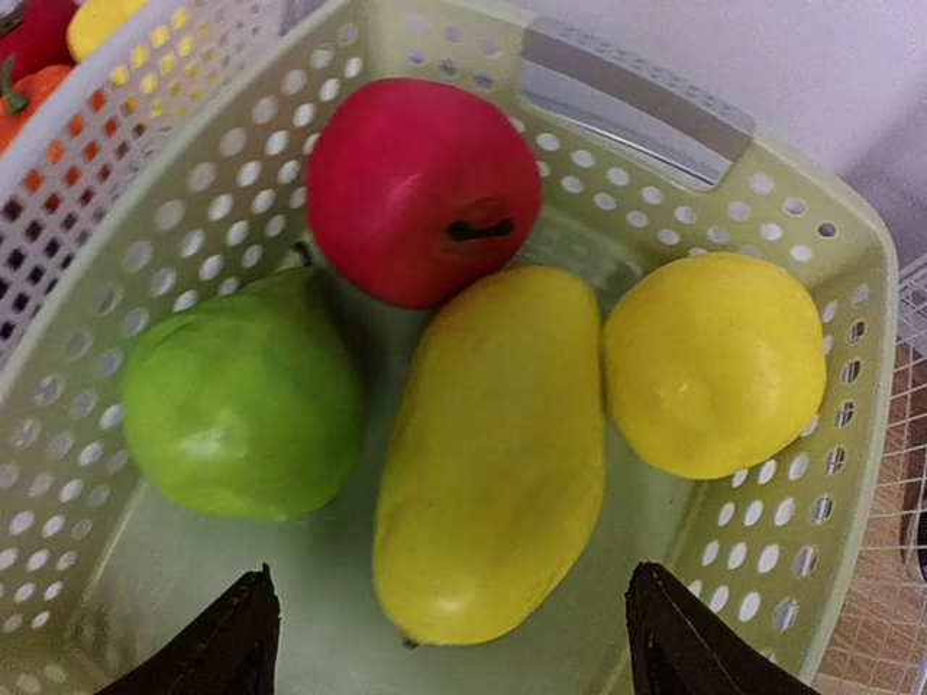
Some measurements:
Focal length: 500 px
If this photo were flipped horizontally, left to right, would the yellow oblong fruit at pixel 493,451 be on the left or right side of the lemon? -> right
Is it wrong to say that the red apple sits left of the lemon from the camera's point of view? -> no
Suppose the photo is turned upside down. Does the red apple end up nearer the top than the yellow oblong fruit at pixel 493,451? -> no
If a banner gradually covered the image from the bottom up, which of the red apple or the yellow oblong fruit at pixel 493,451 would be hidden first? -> the yellow oblong fruit
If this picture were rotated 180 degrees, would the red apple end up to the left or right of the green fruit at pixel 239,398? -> left
